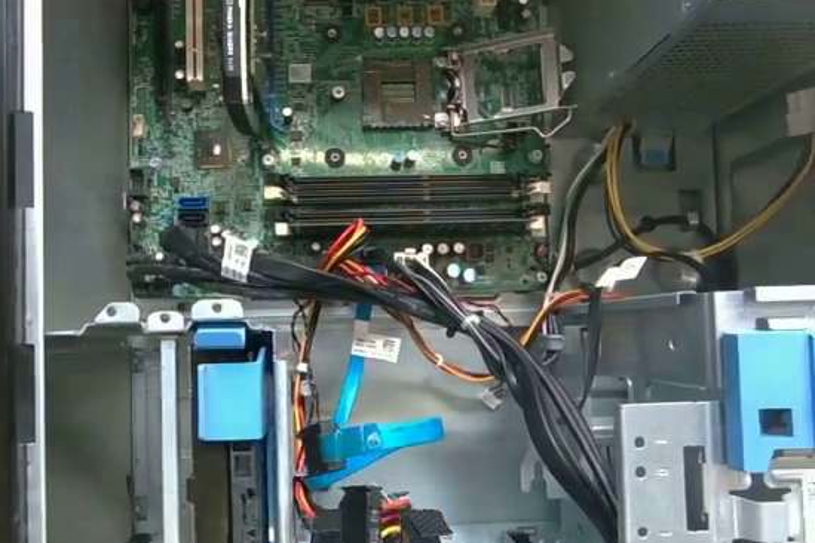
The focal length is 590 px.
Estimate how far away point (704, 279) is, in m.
0.302
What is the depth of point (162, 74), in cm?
33.9
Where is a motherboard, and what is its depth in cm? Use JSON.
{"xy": [318, 88], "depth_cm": 34.6}
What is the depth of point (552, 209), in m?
0.349
